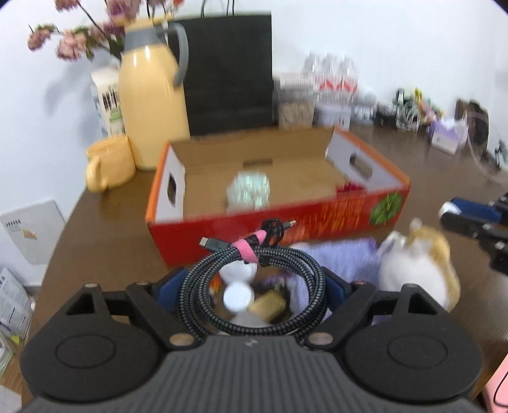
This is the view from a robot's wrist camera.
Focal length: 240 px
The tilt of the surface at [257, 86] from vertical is 1°.
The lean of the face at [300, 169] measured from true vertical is 88°.
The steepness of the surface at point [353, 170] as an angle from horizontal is 80°.
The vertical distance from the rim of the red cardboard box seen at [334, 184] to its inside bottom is 71 millimetres.
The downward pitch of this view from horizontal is 37°.
